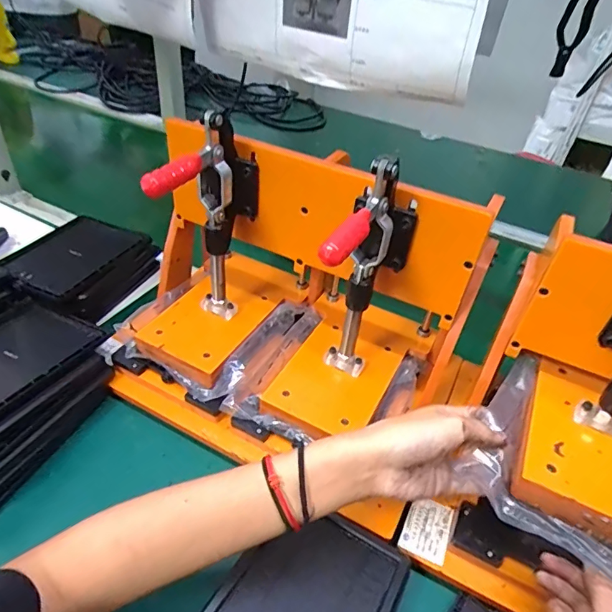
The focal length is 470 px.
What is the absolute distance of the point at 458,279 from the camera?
415 mm

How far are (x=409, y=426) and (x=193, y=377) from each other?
251 mm

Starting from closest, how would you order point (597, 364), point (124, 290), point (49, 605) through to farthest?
point (49, 605) → point (597, 364) → point (124, 290)

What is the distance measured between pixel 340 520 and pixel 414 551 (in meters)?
0.07

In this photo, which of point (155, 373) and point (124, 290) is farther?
point (124, 290)

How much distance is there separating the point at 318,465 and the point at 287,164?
26.5 cm

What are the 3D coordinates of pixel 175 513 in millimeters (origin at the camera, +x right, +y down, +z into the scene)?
(-87, 139, 310)

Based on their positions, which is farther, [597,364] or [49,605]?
[597,364]

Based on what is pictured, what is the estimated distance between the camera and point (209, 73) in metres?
1.37

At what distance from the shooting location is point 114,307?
24.45 inches

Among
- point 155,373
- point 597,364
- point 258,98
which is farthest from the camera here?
point 258,98

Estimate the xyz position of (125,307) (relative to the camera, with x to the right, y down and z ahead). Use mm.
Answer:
(-248, 2, 642)

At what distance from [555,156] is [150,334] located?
7.454 feet

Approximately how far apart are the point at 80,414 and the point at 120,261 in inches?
8.52

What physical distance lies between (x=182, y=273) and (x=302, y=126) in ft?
2.88

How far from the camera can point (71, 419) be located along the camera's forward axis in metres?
0.47

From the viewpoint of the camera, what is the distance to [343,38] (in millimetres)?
433

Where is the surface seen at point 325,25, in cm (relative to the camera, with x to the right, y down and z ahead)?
(1.8, -25.4, 43.5)

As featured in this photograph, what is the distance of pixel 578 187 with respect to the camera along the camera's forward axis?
1.92 m

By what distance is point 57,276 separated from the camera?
0.56 meters

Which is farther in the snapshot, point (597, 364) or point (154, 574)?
point (597, 364)

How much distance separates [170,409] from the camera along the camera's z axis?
1.605 ft

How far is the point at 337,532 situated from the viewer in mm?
391
